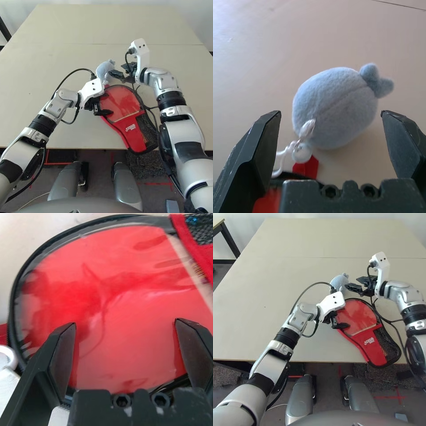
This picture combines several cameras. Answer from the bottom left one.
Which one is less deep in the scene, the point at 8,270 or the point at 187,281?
point at 187,281
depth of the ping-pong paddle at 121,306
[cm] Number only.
13.7
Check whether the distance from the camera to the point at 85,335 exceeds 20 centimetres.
No.
